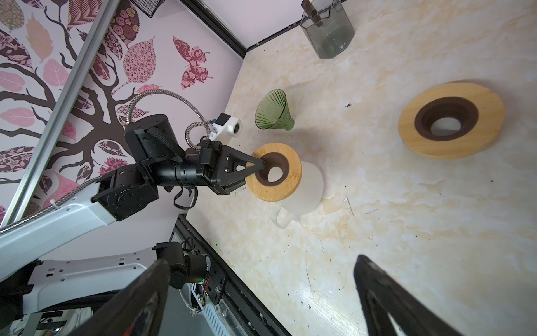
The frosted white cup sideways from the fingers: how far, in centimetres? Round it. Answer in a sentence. Lining my fingers up with the frosted white cup takes a sideways move of 8 cm right.
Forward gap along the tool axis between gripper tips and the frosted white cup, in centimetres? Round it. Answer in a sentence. The approach depth from the fingertips to the frosted white cup is about 21 cm.
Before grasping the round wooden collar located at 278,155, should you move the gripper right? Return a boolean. True
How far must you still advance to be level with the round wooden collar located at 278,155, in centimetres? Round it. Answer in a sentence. The remaining forward travel before the fingers are even with the round wooden collar located at 278,155 is 24 cm.
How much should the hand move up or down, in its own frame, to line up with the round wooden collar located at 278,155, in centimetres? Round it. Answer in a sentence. For the arm to point straight at the round wooden collar located at 278,155, its up/down shift in the tool frame is 6 cm down.
